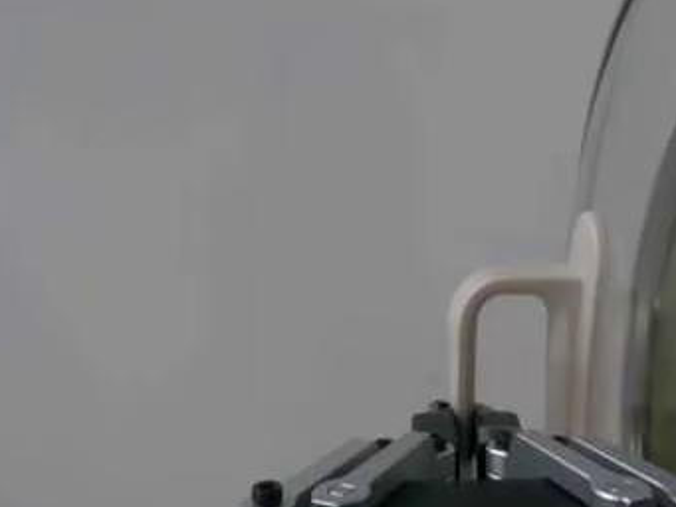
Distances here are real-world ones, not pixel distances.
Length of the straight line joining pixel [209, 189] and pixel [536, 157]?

~261 mm

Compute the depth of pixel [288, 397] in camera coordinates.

~551 mm

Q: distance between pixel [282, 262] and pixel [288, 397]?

~113 mm

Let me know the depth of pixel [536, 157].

~492 mm

